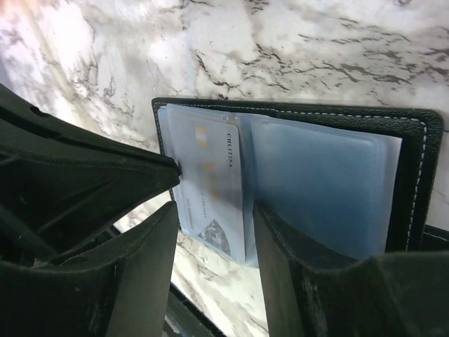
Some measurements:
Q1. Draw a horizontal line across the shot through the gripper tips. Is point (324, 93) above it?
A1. Yes.

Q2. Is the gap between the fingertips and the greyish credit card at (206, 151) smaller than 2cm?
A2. No.

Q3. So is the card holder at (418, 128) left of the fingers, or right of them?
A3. Right.

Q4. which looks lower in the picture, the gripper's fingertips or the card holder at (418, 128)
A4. The gripper's fingertips.

